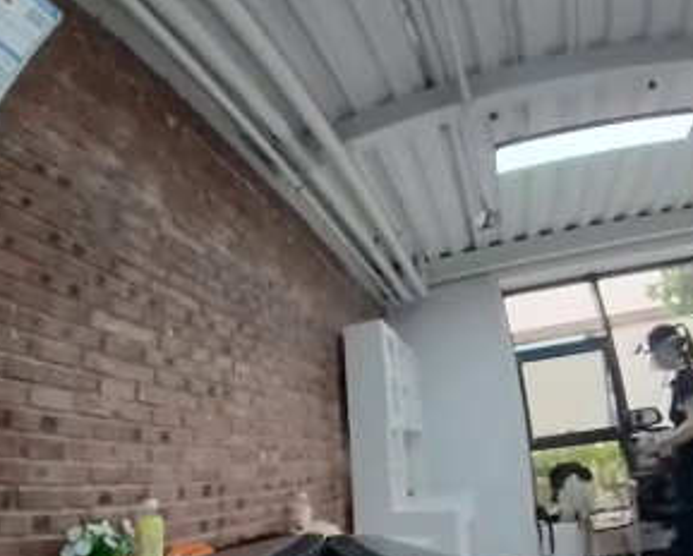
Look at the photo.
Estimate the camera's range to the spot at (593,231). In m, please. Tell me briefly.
Seen from the camera, the spot at (593,231) lies at a depth of 3.06 meters.
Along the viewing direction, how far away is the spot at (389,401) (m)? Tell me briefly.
The camera sees the spot at (389,401) at a depth of 2.05 meters.
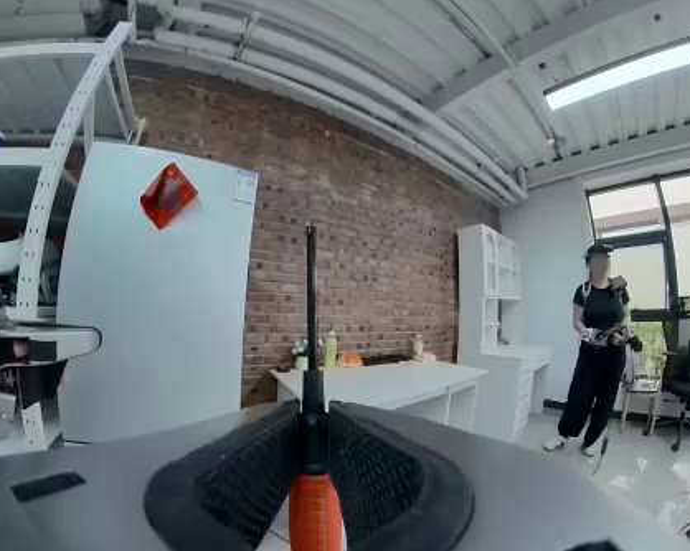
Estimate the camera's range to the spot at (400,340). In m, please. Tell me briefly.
Seen from the camera, the spot at (400,340) lies at a depth of 1.88 meters.
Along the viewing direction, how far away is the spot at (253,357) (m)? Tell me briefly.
The camera sees the spot at (253,357) at a depth of 1.25 meters.
